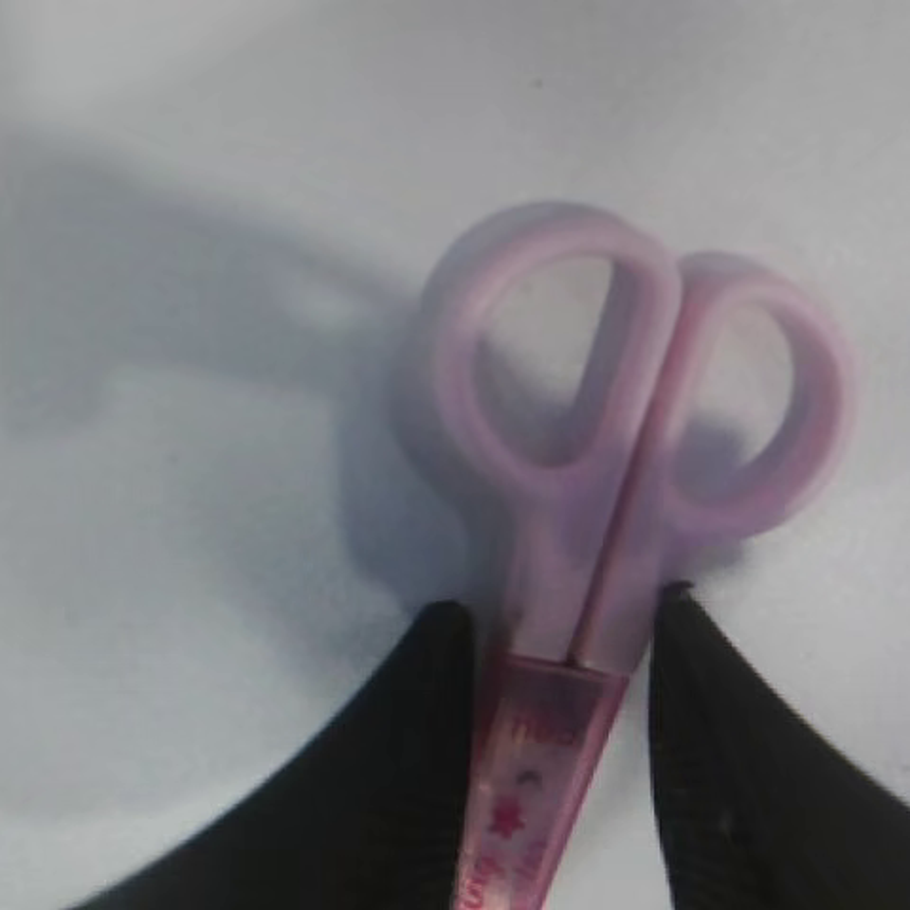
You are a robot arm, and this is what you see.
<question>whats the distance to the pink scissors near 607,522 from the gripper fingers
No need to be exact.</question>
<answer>0.02 m</answer>
